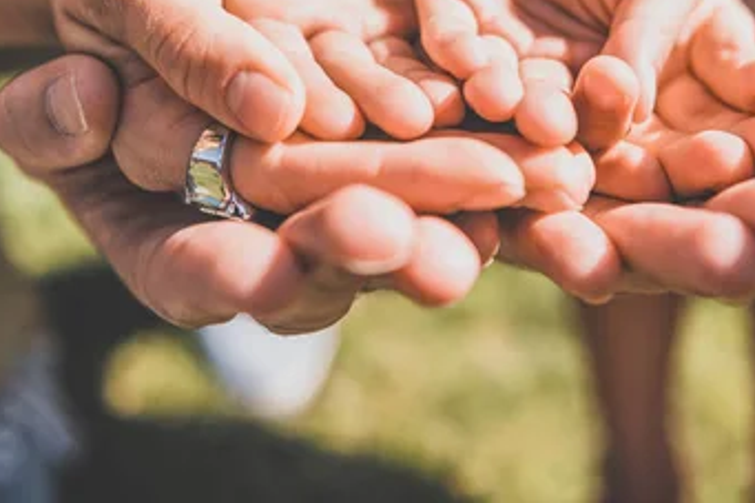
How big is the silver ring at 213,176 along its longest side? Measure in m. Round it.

Approx. 0.02 m

